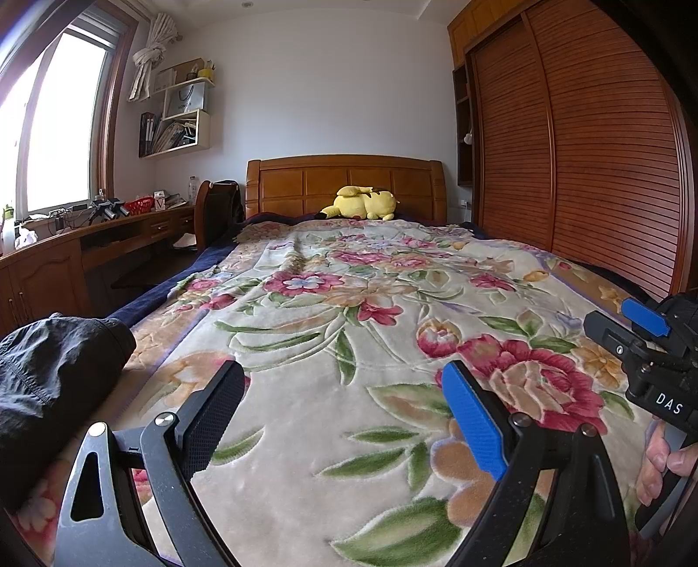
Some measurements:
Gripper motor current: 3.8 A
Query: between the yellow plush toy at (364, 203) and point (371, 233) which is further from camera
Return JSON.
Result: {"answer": "yellow plush toy at (364, 203)"}
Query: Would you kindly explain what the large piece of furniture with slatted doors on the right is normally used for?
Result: It is a wardrobe, normally used for storing clothes and other belongings.
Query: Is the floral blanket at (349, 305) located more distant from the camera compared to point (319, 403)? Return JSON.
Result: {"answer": true}
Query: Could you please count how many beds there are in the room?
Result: There is one bed.
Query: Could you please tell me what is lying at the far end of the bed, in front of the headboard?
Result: It is a yellow plush toy.
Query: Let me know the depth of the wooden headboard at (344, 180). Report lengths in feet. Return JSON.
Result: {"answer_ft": 5.9}
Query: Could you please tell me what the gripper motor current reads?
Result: The gripper motor current reads 3.8 A.
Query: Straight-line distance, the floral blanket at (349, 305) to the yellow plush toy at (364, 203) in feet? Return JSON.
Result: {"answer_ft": 4.0}
